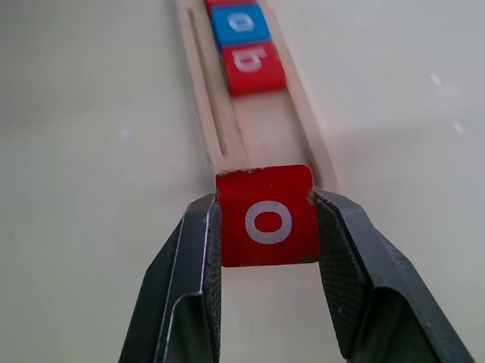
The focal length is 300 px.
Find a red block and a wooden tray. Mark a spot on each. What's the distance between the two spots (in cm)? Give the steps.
Red block: pixel (255, 71), depth ≈ 17.0 cm
Wooden tray: pixel (261, 130), depth ≈ 16.5 cm
Gap in the image plane ≈ 3.5 cm
Depth gap = 17.0 - 16.5 = 0.5 cm
Distance = sqrt(gap in the image plane^2 + depth gap^2) = sqrt(3.5^2 + 0.5^2) = 3.5 cm
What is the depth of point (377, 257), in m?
0.063
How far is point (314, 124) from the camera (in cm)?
16.6
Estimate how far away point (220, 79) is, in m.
0.175
